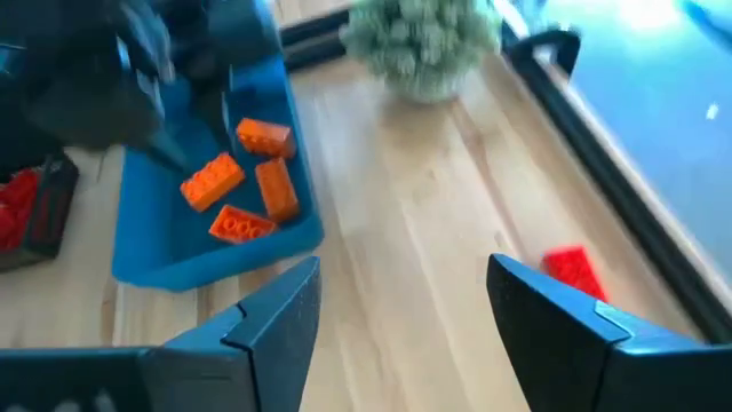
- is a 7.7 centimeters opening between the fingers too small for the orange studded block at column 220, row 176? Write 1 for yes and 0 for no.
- 0
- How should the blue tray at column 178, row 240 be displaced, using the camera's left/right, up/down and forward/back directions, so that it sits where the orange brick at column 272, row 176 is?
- right 10.6 centimeters, then up 7.0 centimeters, then back 0.7 centimeters
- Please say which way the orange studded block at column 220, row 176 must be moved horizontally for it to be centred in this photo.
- right
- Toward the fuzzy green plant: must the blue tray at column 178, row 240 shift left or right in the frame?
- right
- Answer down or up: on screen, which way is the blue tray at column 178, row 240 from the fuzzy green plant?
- down
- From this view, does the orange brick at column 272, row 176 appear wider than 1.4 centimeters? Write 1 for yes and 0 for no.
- 1
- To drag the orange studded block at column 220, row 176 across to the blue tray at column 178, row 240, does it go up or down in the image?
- down
